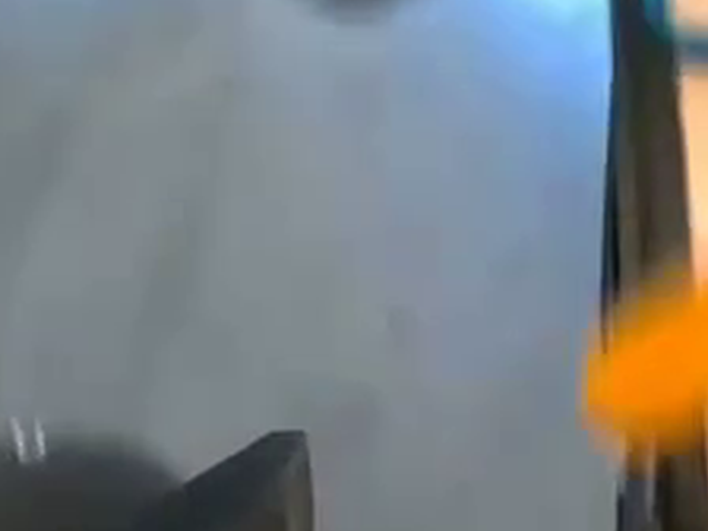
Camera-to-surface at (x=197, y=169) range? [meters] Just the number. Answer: 1.77
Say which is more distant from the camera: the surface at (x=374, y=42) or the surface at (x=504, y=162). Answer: surface at (x=374, y=42)
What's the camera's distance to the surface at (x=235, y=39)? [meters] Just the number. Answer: 1.96
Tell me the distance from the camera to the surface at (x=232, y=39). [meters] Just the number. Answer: 1.96
